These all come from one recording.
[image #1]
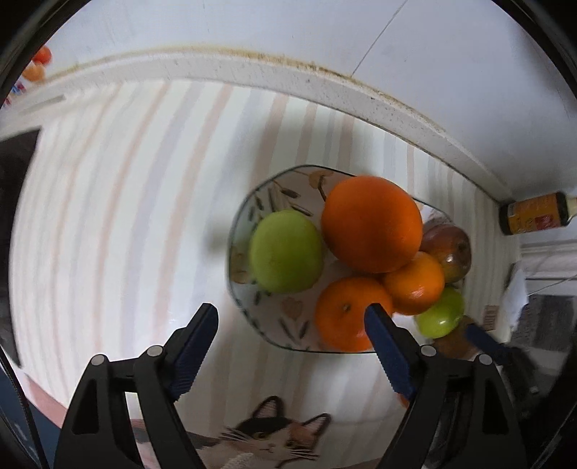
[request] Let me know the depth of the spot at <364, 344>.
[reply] 5.8 inches.
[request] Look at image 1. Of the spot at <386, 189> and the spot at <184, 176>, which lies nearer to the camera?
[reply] The spot at <386, 189>.
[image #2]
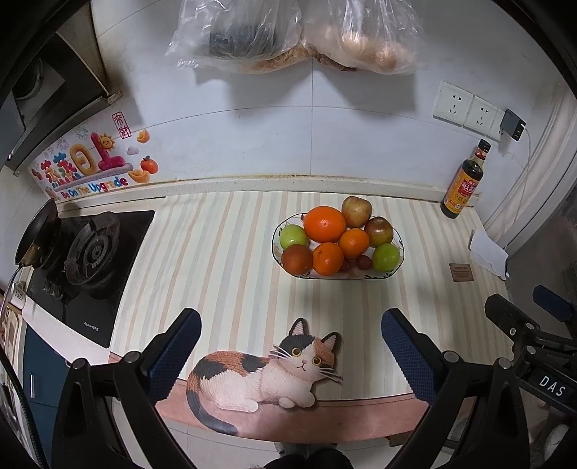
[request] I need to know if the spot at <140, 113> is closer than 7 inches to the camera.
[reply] No.
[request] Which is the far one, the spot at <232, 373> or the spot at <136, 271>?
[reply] The spot at <136, 271>.
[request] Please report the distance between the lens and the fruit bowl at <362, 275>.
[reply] 16.0 inches.
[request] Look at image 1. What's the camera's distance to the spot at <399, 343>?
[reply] 3.0 inches.
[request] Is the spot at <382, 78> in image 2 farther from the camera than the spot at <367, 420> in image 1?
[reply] Yes.
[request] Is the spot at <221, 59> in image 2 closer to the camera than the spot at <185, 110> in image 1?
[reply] No.
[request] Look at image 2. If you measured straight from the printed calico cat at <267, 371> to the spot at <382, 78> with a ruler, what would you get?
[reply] 22.3 inches.
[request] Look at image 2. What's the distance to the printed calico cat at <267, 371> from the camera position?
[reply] 13.0 inches.
